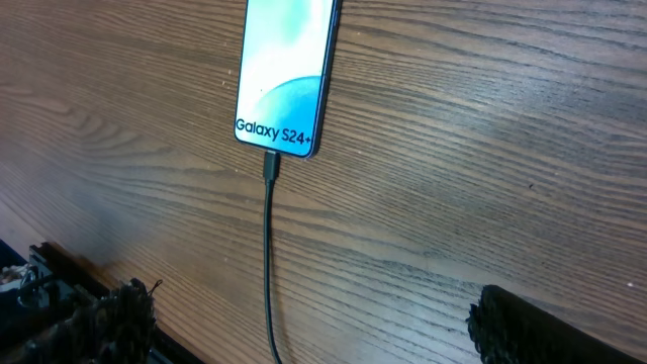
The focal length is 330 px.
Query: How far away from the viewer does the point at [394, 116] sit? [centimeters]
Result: 21.0 centimeters or so.
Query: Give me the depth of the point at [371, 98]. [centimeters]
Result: 21.6 centimeters from the camera.
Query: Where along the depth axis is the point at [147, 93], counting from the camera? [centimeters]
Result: 31.8 centimeters from the camera.
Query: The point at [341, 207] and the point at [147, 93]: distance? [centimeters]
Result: Approximately 22.7 centimeters.
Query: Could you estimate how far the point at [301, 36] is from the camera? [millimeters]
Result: It's 223 millimeters away.
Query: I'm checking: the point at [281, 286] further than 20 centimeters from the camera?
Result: Yep
